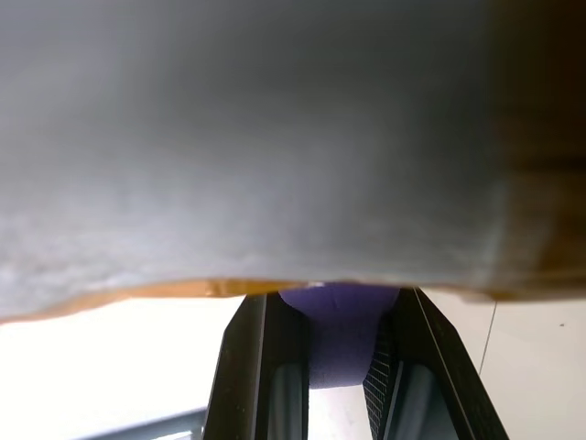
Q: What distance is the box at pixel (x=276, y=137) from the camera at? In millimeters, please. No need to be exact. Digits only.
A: 53
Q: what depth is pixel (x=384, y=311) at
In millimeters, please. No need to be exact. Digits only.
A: 68
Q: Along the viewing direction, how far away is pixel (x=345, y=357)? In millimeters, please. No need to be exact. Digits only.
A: 74
